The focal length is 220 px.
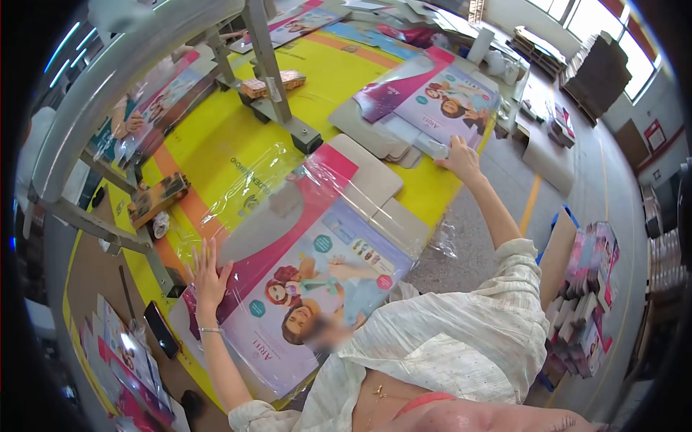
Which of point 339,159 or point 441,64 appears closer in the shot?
point 339,159

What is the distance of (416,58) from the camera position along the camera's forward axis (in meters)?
0.649

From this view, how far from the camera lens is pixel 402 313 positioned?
0.309 m

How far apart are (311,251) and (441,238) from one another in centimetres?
103.0

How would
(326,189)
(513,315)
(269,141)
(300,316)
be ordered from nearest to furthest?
(513,315)
(300,316)
(326,189)
(269,141)

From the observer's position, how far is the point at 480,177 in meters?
0.409

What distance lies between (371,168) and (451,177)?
0.228 metres

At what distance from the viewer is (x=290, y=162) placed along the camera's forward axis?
0.544 m

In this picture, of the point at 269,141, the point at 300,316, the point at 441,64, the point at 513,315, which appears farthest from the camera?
the point at 441,64

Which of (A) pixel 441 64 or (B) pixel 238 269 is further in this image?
(A) pixel 441 64

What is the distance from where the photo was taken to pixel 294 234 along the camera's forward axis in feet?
1.398

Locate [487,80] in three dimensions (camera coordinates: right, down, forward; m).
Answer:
(0.504, -0.511, 0.633)

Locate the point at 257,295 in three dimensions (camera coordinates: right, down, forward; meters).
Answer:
(-0.194, 0.161, 0.388)

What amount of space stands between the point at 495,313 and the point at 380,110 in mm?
547

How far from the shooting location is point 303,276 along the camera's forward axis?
40.5 cm

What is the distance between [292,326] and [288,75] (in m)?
0.711

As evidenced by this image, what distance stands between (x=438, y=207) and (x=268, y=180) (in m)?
0.417

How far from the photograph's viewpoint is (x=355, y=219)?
1.446 ft

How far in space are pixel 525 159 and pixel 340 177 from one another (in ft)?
5.759

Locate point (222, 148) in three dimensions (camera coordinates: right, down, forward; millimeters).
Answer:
(-400, -194, 561)

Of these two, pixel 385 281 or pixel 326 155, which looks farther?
pixel 326 155

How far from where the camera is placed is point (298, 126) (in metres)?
0.513

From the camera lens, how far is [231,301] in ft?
1.245
